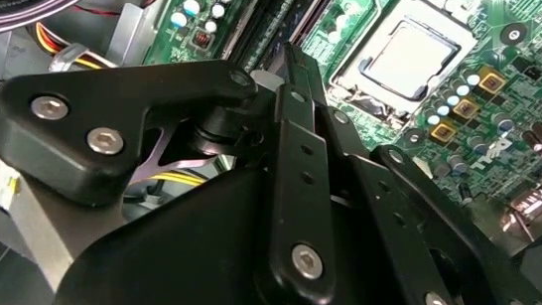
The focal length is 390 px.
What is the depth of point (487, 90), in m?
0.202
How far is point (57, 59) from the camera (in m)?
0.185
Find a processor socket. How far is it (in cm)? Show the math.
Location: (410, 49)
Edges: (371, 98), (442, 10)
Span in the image = √((442 - 371)² + (98 - 10)²) = 113 px
Physical span ≈ 5.6 cm
Depth = focal length × physical span / span in the image = 390 × 5.6 / 113 = 19.3 cm
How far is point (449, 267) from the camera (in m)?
0.093
